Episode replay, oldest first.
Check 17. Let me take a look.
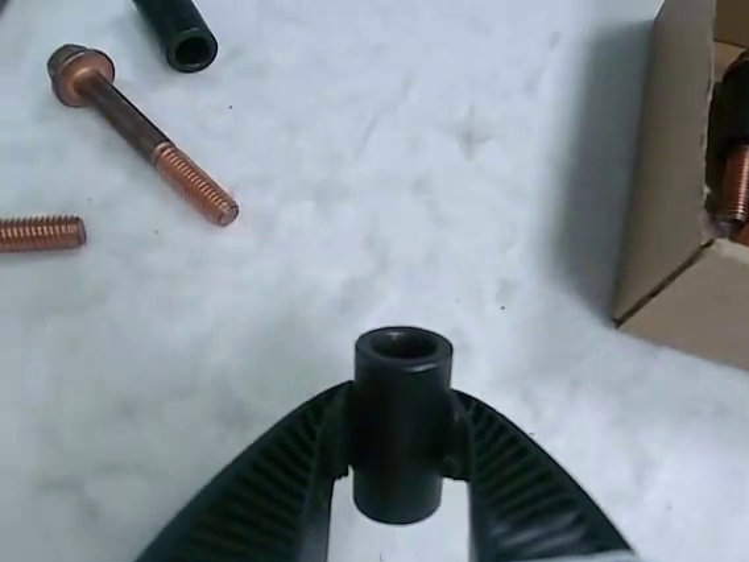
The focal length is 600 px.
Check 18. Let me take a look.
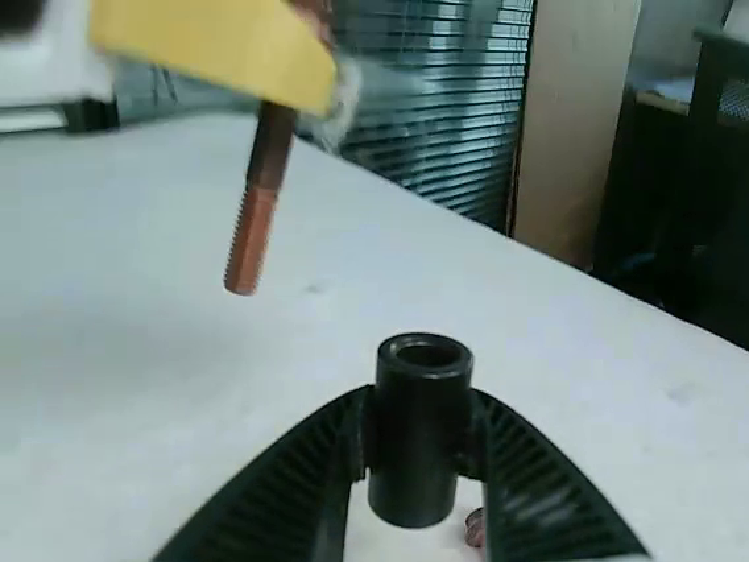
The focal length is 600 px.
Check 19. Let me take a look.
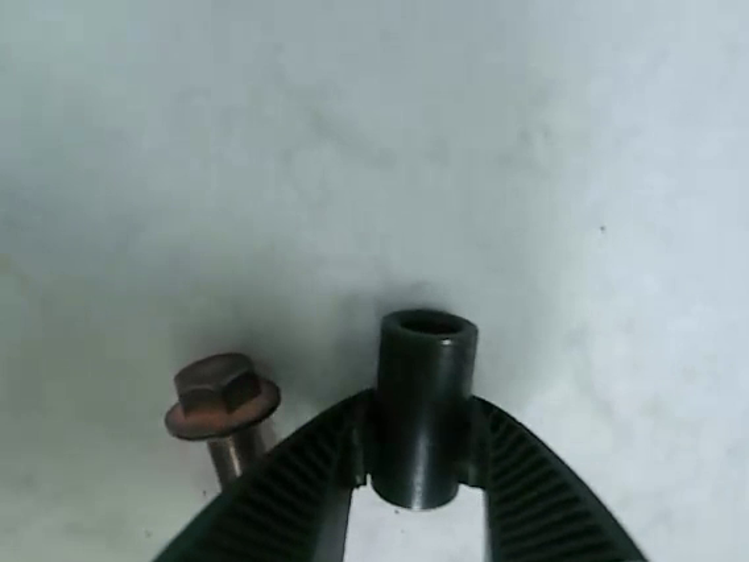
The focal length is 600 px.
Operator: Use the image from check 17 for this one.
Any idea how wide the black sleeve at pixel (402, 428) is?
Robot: 2.3 centimetres
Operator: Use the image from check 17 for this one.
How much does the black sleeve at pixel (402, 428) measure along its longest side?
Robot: 4.0 centimetres
